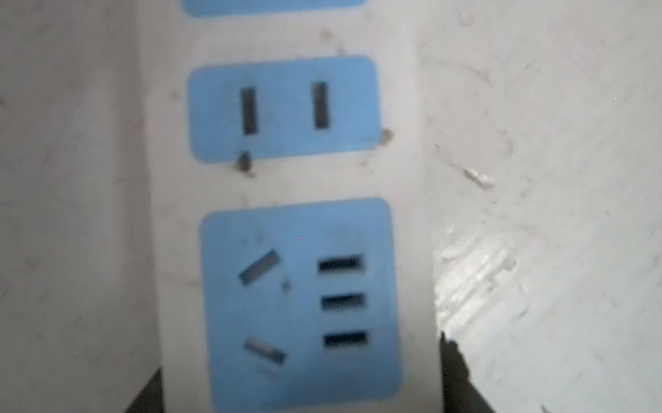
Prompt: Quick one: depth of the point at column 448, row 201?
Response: About 0.101 m.

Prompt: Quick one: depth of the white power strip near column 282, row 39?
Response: About 0.069 m.

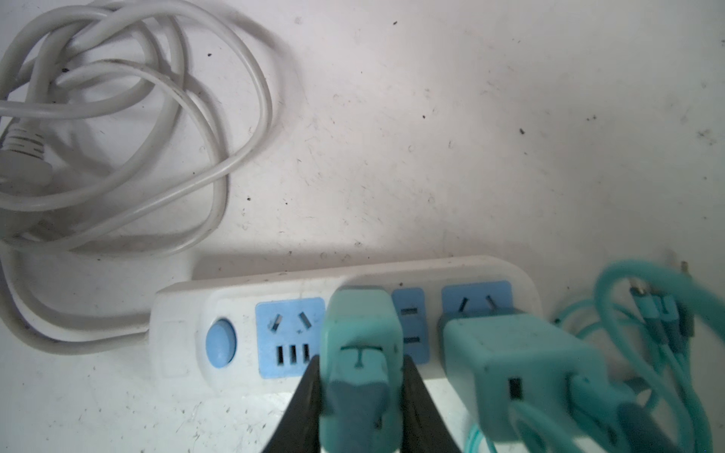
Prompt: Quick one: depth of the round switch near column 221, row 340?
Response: About 0.120 m.

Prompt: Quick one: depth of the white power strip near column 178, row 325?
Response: About 0.120 m.

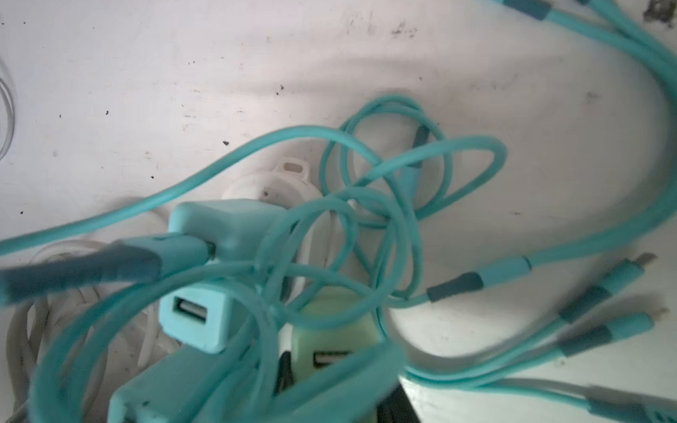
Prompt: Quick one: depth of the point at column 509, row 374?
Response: About 0.123 m.

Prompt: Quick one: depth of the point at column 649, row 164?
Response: About 0.109 m.

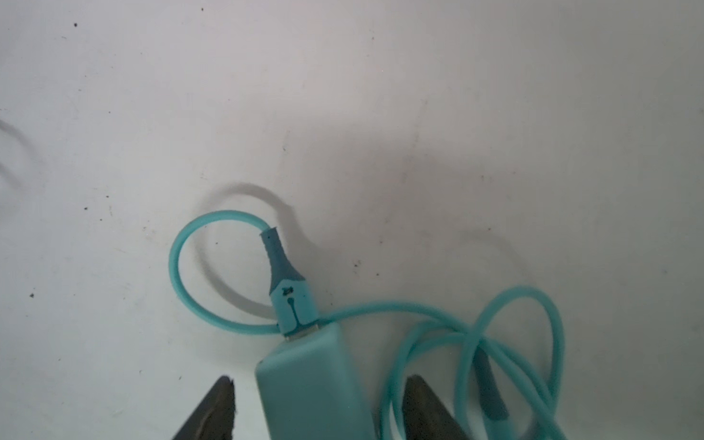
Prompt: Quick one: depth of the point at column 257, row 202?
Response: About 0.136 m.

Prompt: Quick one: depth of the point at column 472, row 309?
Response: About 0.132 m.

